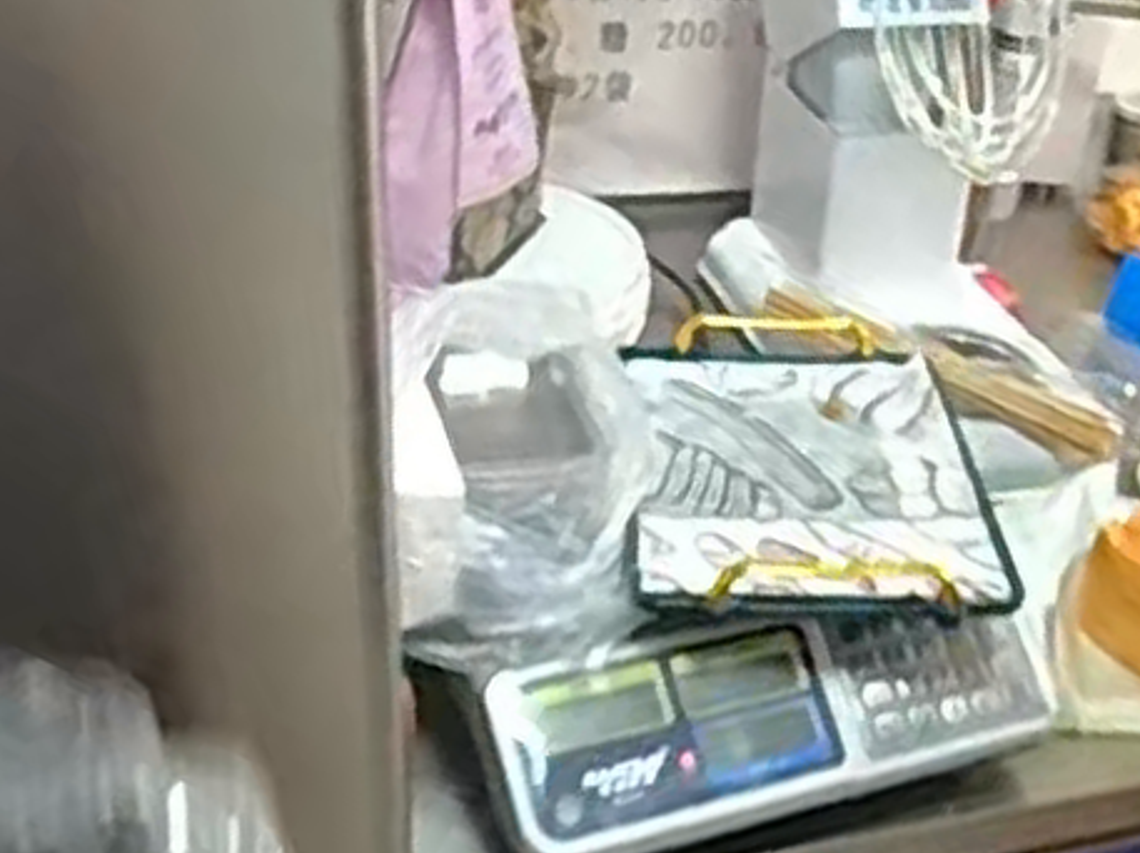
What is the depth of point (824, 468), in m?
1.04
